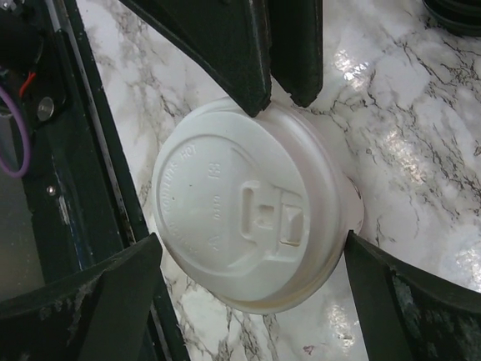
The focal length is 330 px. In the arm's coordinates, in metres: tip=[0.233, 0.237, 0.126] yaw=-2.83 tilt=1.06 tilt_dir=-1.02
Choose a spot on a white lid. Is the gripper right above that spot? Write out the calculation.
White lid: at (250, 208)
Spot straight below the gripper: (251, 245)
Offset right in the image ≈ 0.010 m
Offset up in the image ≈ 0.014 m
Image right, in the arm's axes = (cos(yaw), sin(yaw)) = (cos(-2.83), sin(-2.83)) = (-0.952, -0.307)
Image up, in the arm's axes = (-sin(yaw), cos(yaw)) = (0.307, -0.952)
Move = offset right * image right + offset up * image up = 0.010 * (-0.952, -0.307) + 0.014 * (0.307, -0.952) = (-0.005, -0.016) m
Target = tip + move = (0.233, 0.237) + (-0.005, -0.016) = (0.228, 0.221) m
Length of the move = sqrt((-0.005)^2 + (-0.016)^2) = 0.017 m
Lined up (within 0.02 m)? 0.017 < 0.02, so yes
